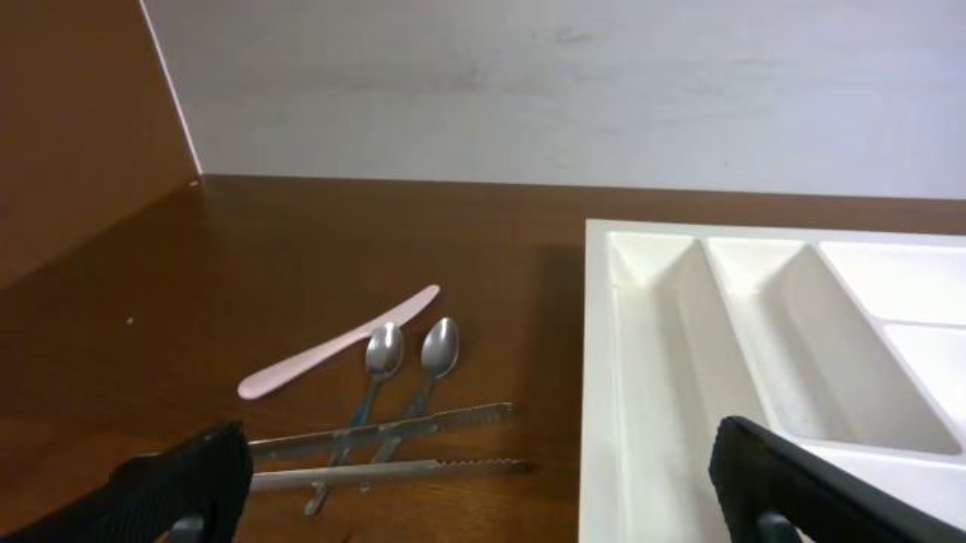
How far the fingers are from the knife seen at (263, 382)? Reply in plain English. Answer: The knife seen at (263, 382) is located 0.298 meters from the end effector's fingertips.
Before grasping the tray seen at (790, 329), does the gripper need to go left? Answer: No
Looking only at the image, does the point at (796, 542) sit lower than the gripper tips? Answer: Yes.
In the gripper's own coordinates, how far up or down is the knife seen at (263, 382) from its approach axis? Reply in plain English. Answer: The up/down move of the end effector in its own frame that lines it up with the knife seen at (263, 382) is 0.149 meters down.
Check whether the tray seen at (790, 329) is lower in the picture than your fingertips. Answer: No.
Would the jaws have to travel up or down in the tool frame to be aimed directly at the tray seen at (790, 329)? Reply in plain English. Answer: In the gripper's frame, the vertical direction toward the tray seen at (790, 329) is down.
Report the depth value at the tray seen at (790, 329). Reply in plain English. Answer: The tray seen at (790, 329) is at a depth of 0.375 meters.
